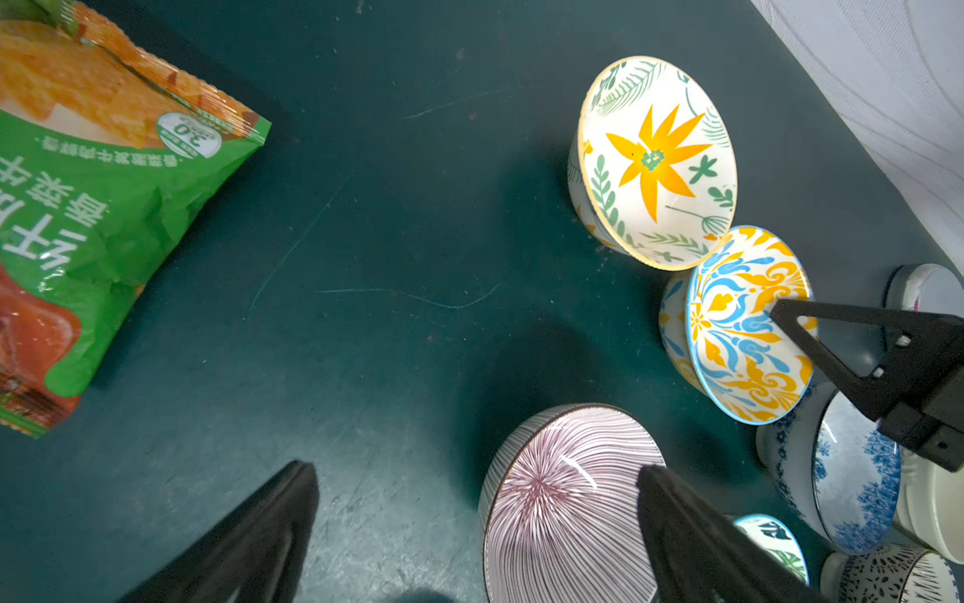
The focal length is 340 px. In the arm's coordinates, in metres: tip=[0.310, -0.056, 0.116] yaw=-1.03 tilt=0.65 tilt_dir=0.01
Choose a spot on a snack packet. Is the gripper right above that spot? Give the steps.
Snack packet: at (125, 139)
Going straight down, the gripper lands at: (410, 401)
Error right in the picture ~ -0.116 m
Error up in the picture ~ 0.108 m
Picture right, in the arm's axes = (cos(yaw), sin(yaw)) = (cos(-1.03), sin(-1.03)) = (0.515, -0.857)
Picture up, in the arm's axes = (-sin(yaw), cos(yaw)) = (0.857, 0.515)
Move = error right * picture right + error up * picture up = -0.116 * (0.515, -0.857) + 0.108 * (0.857, 0.515) = (0.033, 0.155) m
New position = tip + move = (0.310, -0.056) + (0.033, 0.155) = (0.343, 0.099) m
Length of the move = sqrt(0.033**2 + 0.155**2) = 0.158 m
Lined up (within 0.02 m)? 0.158 >= 0.02, so no
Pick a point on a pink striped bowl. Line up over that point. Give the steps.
Pink striped bowl: at (564, 549)
Going straight down, the gripper lands at: (410, 401)
Error right in the picture ~ 0.087 m
Error up in the picture ~ -0.083 m
Picture right, in the arm's axes = (cos(yaw), sin(yaw)) = (cos(-1.03), sin(-1.03)) = (0.515, -0.857)
Picture up, in the arm's axes = (-sin(yaw), cos(yaw)) = (0.857, 0.515)
Move = error right * picture right + error up * picture up = 0.087 * (0.515, -0.857) + (-0.083) * (0.857, 0.515) = (-0.026, -0.117) m
New position = tip + move = (0.310, -0.056) + (-0.026, -0.117) = (0.284, -0.173) m
Length of the move = sqrt((-0.026)**2 + (-0.117)**2) = 0.120 m
Lined up before moving (within 0.02 m)? 0.120 >= 0.02, so no
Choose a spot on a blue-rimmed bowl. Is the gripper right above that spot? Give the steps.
Blue-rimmed bowl: at (831, 461)
Going straight down, the gripper lands at: (410, 401)
Error right in the picture ~ 0.317 m
Error up in the picture ~ -0.060 m
Picture right, in the arm's axes = (cos(yaw), sin(yaw)) = (cos(-1.03), sin(-1.03)) = (0.515, -0.857)
Picture up, in the arm's axes = (-sin(yaw), cos(yaw)) = (0.857, 0.515)
Move = error right * picture right + error up * picture up = 0.317 * (0.515, -0.857) + (-0.060) * (0.857, 0.515) = (0.112, -0.303) m
New position = tip + move = (0.310, -0.056) + (0.112, -0.303) = (0.422, -0.359) m
Length of the move = sqrt(0.112**2 + (-0.303)**2) = 0.323 m
Lined up (within 0.02 m)? 0.323 >= 0.02, so no
